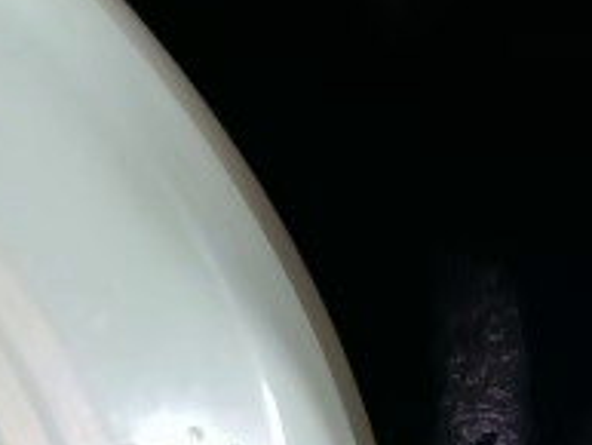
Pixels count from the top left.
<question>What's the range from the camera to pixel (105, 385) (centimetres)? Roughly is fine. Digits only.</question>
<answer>11</answer>
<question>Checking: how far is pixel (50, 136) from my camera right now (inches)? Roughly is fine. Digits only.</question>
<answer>4</answer>
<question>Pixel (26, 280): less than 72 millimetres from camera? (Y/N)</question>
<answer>N</answer>
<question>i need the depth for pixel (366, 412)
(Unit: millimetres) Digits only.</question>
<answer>110</answer>
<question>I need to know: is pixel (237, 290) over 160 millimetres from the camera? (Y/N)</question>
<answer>N</answer>
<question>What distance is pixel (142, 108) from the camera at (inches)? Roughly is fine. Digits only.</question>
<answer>4</answer>
